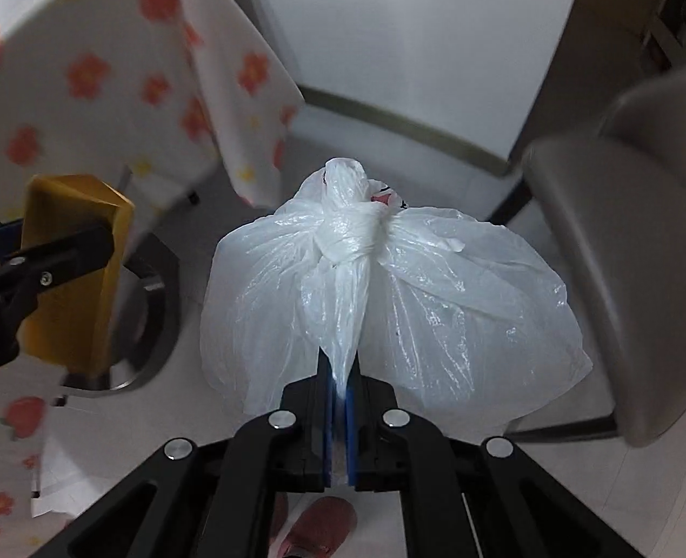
Taking depth into account, what's the distance between the knotted bag at (390, 291) and pixel (532, 41)? A rough figure will do.
29 inches

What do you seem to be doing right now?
I seem to be picking up or carrying a tied plastic bag.

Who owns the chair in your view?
I can't tell from the photo.

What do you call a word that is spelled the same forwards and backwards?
A word that reads the same in both directions is called a palindrome.

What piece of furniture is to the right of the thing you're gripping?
A chair

